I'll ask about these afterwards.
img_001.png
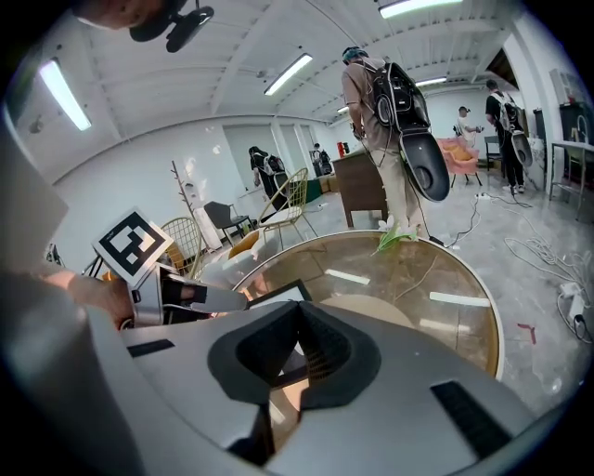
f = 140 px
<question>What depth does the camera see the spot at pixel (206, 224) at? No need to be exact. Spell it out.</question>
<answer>two hundred twenty-five centimetres</answer>
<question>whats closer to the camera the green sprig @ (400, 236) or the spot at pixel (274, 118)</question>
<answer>the green sprig @ (400, 236)</answer>
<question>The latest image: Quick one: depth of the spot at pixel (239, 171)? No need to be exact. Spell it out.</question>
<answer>two hundred eighty-six centimetres</answer>
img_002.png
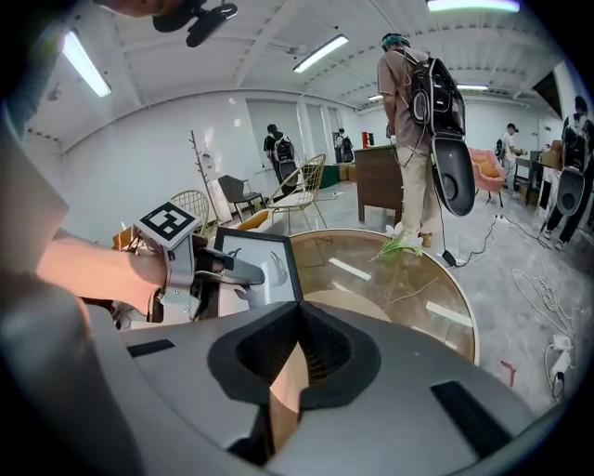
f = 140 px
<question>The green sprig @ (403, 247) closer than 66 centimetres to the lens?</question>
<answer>yes</answer>
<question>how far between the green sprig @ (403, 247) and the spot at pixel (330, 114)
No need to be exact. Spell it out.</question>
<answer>five hundred nineteen centimetres</answer>
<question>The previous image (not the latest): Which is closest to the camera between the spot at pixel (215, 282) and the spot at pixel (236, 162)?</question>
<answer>the spot at pixel (215, 282)</answer>
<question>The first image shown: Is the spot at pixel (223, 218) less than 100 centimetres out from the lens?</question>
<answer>no</answer>
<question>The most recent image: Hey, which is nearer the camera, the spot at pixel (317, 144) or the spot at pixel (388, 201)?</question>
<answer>the spot at pixel (388, 201)</answer>
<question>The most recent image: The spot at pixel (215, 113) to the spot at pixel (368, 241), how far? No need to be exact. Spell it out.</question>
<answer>three hundred forty-two centimetres</answer>
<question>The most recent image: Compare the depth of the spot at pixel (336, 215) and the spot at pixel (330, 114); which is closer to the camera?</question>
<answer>the spot at pixel (336, 215)</answer>
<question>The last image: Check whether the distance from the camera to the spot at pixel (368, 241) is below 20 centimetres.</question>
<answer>no</answer>
